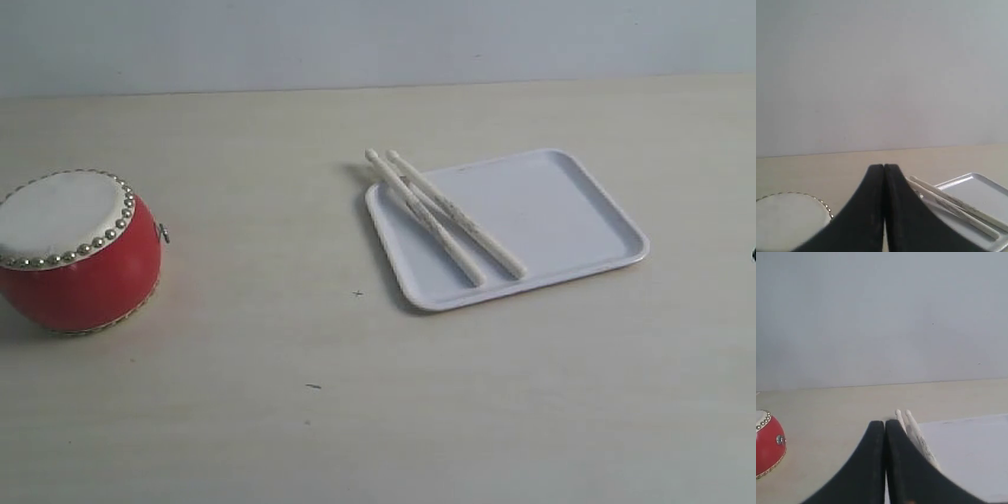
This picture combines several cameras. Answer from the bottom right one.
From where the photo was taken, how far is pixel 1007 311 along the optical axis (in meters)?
0.563

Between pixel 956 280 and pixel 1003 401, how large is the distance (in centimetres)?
28.0

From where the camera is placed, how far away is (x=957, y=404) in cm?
58.7

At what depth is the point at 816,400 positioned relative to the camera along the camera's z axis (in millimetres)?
816

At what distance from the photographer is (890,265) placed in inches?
23.86

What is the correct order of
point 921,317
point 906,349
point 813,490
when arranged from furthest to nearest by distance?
point 906,349 → point 921,317 → point 813,490

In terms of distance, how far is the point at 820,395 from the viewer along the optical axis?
845mm

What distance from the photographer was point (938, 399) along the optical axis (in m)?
0.632

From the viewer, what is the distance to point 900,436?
0.099m

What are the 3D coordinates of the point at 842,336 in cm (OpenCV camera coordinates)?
(-11.6, -12.4, 76.2)

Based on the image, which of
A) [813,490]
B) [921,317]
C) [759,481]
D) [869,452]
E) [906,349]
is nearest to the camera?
[869,452]

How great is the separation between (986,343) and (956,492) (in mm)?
604

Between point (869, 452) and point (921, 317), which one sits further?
point (921, 317)

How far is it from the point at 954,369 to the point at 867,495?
2.118 feet

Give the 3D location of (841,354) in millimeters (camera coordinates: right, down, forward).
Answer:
(-125, -73, 799)

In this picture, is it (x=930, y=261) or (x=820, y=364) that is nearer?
(x=930, y=261)

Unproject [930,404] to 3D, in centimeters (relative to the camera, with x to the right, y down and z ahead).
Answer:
(11.6, 6.4, 61.6)

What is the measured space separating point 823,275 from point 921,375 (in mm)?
379

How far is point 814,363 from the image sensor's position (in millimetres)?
862

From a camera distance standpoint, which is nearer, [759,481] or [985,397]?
[759,481]

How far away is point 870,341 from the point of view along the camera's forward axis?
0.735m

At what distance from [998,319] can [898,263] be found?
10.28 inches

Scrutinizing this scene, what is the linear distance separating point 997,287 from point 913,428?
1.135ft
